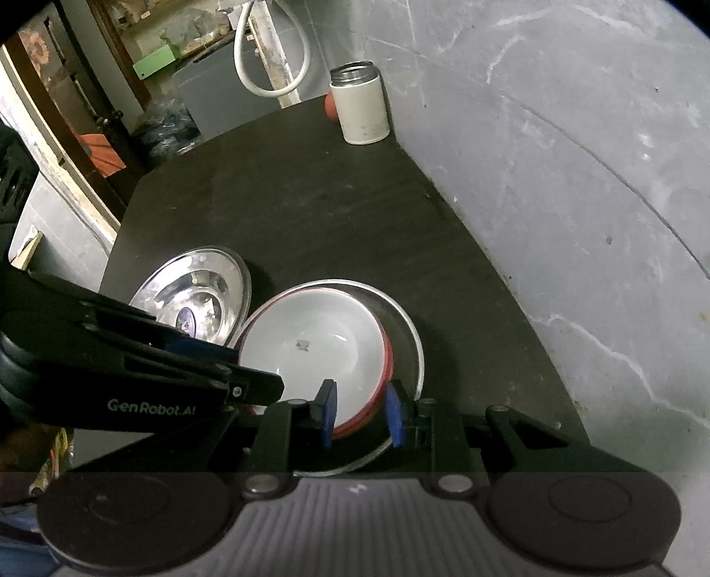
**Question:** Which is at a greater distance from the camera, pixel column 350, row 262 or pixel column 293, row 335? Tell me briefly.
**Answer:** My answer is pixel column 350, row 262.

**Question:** Find the distance between pixel column 424, row 39 and pixel column 354, row 136. Use mm. Tell me briefly.
**Answer:** I get 212 millimetres.

**Question:** Is it pixel column 440, row 80 or pixel column 174, row 87 that's closer to the camera? Tell me briefly.
**Answer:** Pixel column 440, row 80 is closer to the camera.

**Question:** In terms of distance from the camera, by what margin does pixel column 354, row 136 exceed pixel column 424, row 39? Use mm. Tell me briefly.
**Answer:** Roughly 203 millimetres.

**Question:** camera to pixel column 147, row 87 distance pls
Use mm. Tell me briefly.
**Answer:** Its depth is about 1358 millimetres.

**Question:** Report the point-to-point distance between pixel column 440, row 80 and pixel column 350, row 262. Use mm. Tell me briefly.
**Answer:** Best guess: 180 millimetres.

**Question:** What's the as-the-crow-flies distance from pixel column 293, row 335 to pixel column 174, row 87? Use mm. Tell me briefly.
**Answer:** Estimated: 2158 millimetres.

